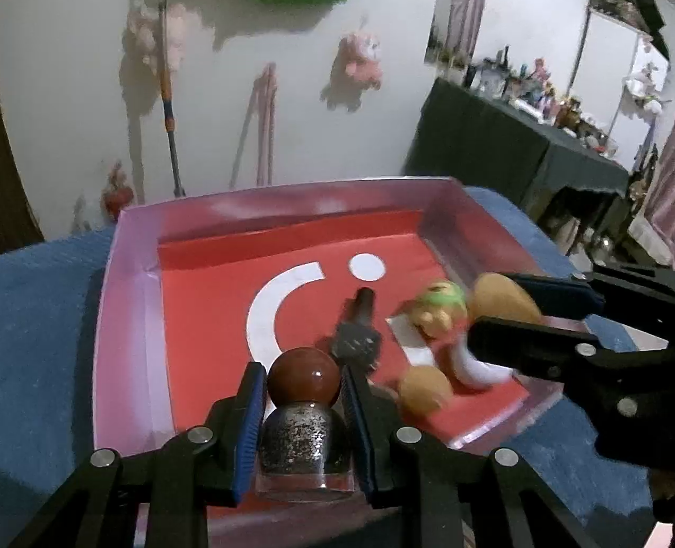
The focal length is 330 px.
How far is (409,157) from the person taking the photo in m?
1.596

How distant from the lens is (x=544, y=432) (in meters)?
0.202

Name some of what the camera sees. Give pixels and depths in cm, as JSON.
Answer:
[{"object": "pink box", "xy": [122, 343], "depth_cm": 15.7}, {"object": "round brown cap", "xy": [304, 376], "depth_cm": 10.2}, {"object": "dark bottle", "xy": [358, 335], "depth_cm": 21.8}]

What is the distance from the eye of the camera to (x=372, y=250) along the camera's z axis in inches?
12.15

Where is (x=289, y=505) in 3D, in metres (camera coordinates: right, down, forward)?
(-0.023, 0.128, 0.147)

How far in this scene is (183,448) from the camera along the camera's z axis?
6.6cm

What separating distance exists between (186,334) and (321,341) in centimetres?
9.9

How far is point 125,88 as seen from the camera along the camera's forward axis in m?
0.834

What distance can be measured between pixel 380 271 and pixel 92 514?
0.276 meters

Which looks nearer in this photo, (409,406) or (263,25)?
(409,406)

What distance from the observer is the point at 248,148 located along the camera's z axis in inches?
48.31

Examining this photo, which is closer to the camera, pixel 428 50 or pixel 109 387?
pixel 109 387

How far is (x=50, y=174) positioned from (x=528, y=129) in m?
1.813

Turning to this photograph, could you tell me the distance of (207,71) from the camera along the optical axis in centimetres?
93.5

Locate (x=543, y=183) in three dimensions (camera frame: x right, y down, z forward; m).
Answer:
(0.762, -0.336, 0.998)

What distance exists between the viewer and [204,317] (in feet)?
0.752

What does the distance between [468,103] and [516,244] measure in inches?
47.67

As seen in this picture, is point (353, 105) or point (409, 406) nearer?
point (409, 406)
